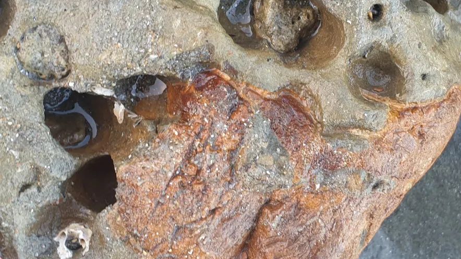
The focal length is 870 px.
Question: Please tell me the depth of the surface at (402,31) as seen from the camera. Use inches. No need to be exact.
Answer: 8 in

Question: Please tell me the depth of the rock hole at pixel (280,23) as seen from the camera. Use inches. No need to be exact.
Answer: 8 in

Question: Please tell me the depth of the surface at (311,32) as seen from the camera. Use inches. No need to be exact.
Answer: 8 in

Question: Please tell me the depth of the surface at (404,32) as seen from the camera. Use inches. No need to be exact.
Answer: 8 in

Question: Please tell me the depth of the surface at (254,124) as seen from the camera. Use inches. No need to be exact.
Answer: 8 in

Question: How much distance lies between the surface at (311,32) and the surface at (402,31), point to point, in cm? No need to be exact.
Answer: 2 cm

